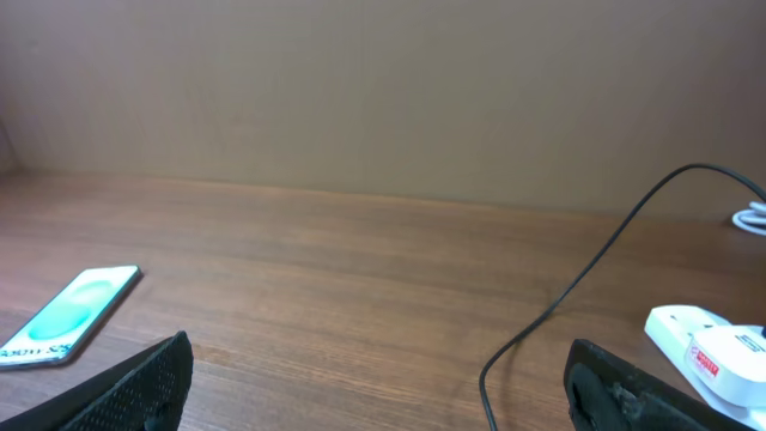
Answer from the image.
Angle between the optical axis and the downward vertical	64°
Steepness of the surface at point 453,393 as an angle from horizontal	0°
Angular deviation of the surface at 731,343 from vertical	78°
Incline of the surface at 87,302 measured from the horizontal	2°
